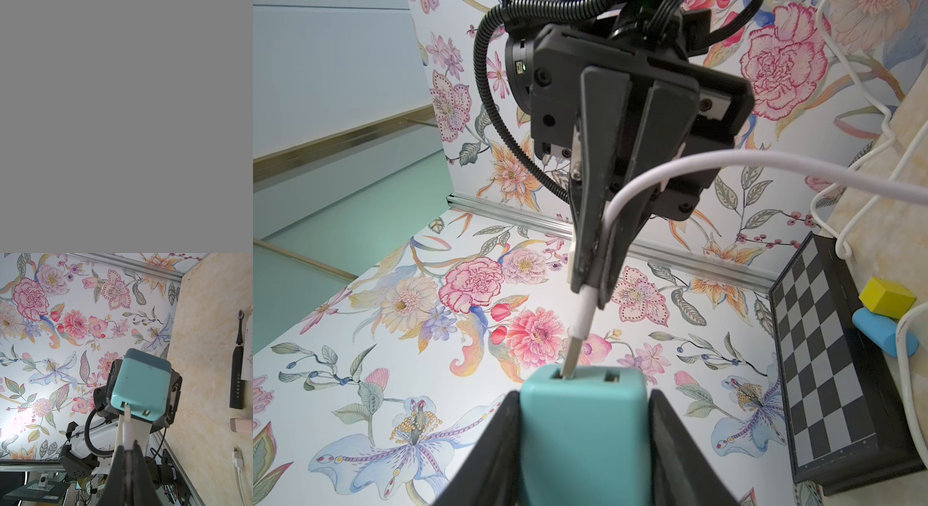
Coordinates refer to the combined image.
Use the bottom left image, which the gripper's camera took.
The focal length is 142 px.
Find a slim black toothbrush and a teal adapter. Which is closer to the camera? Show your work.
Slim black toothbrush: at (237, 375), depth ~ 32.0 cm
Teal adapter: at (140, 384), depth ~ 9.9 cm
Compare the depths: 9.9 < 32.0
Answer: teal adapter
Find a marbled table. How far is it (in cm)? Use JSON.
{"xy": [214, 318], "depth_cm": 42.6}
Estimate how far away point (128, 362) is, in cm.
10.4
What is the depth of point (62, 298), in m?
0.667
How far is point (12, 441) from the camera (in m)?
0.761
